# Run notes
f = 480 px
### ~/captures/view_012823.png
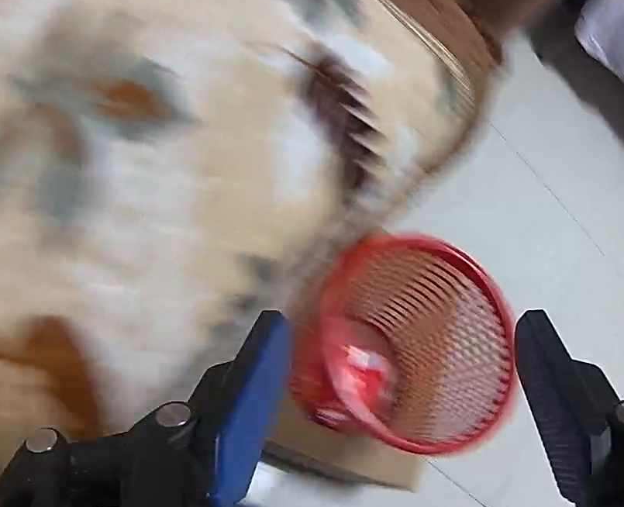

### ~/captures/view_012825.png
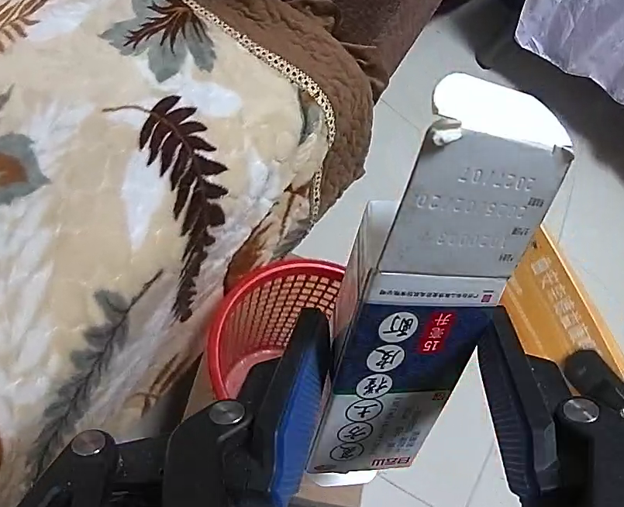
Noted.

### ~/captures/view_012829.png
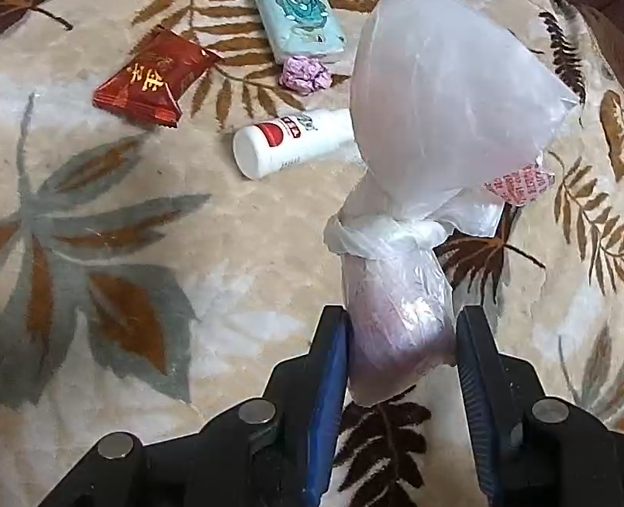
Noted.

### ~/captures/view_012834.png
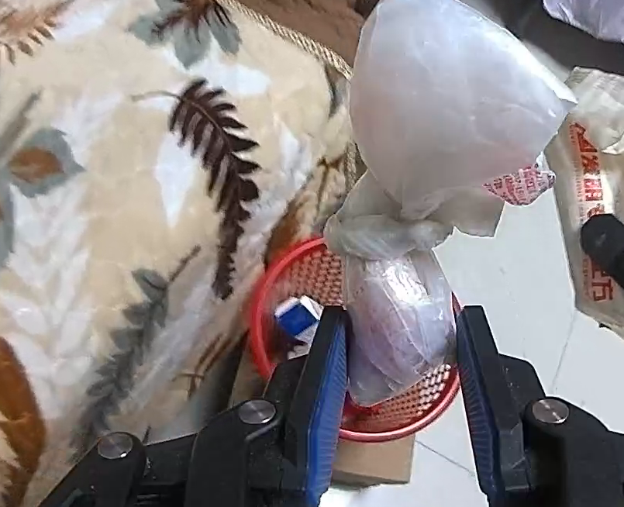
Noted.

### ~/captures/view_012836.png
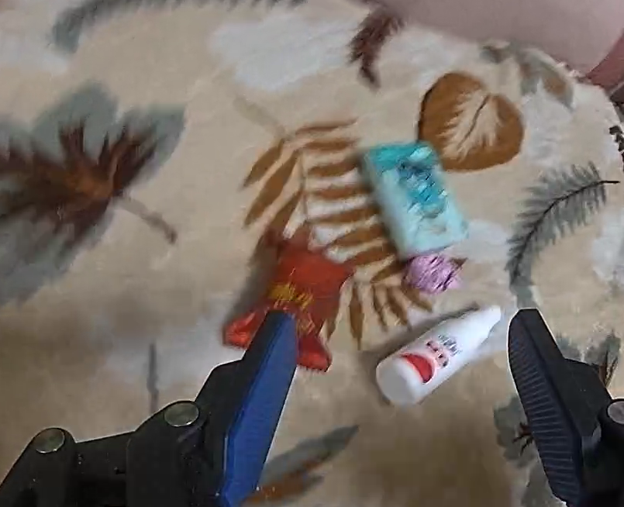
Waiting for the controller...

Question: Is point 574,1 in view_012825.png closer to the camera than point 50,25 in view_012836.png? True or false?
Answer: False.

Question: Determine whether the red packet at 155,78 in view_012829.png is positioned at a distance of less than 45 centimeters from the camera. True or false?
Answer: True.

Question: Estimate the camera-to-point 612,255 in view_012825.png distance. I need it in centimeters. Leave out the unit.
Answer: 125.5

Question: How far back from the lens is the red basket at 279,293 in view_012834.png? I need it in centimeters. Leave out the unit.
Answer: 48.5

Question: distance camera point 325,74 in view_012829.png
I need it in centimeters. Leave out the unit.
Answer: 29.9

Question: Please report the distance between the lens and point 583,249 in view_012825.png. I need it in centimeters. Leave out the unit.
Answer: 121.3

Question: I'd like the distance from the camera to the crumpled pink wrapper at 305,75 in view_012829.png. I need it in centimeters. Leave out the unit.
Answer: 29.5

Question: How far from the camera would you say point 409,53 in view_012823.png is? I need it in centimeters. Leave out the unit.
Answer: 39.1

